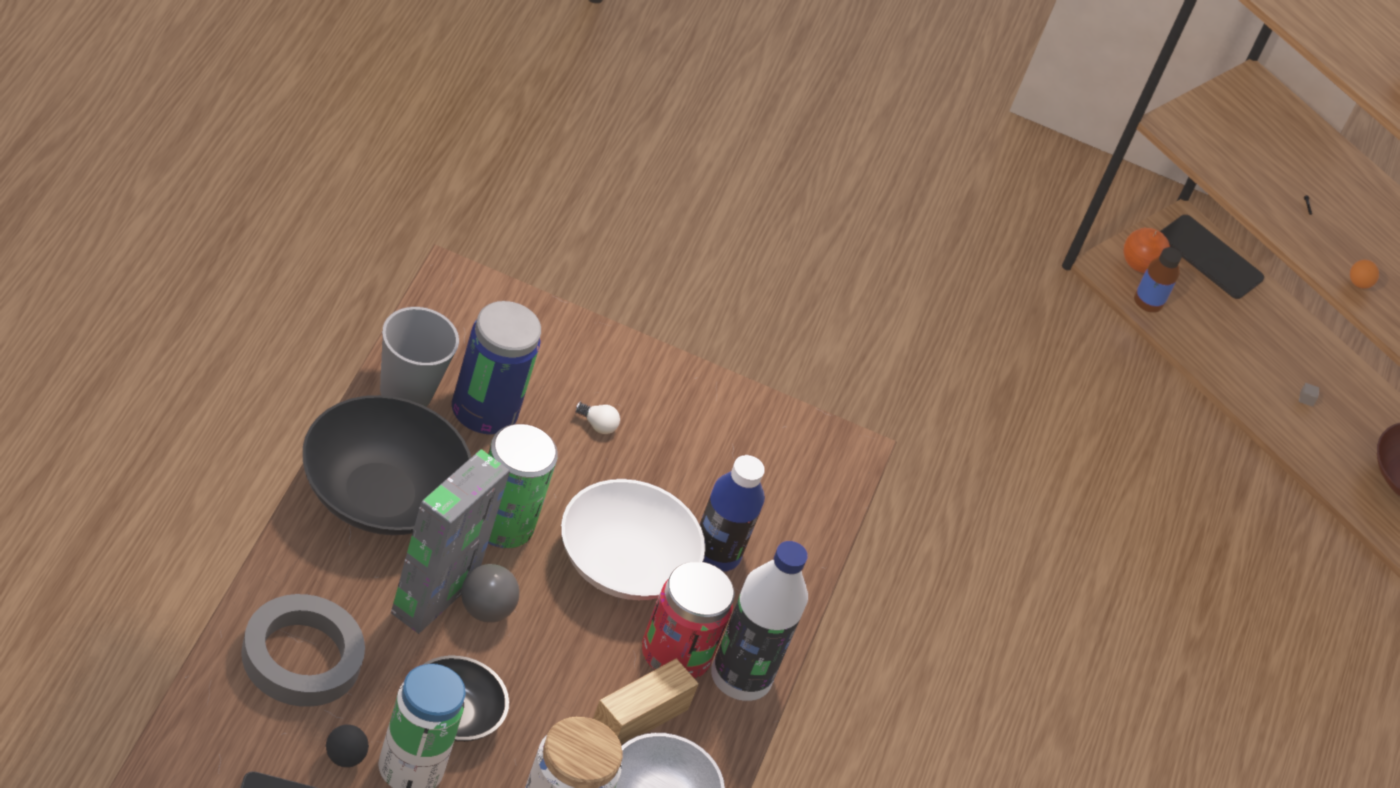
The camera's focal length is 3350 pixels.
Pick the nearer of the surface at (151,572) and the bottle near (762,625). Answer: bottle near (762,625)
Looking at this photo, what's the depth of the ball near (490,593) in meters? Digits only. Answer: 3.22
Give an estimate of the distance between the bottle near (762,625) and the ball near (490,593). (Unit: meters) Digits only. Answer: 0.27
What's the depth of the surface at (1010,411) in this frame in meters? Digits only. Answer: 4.75
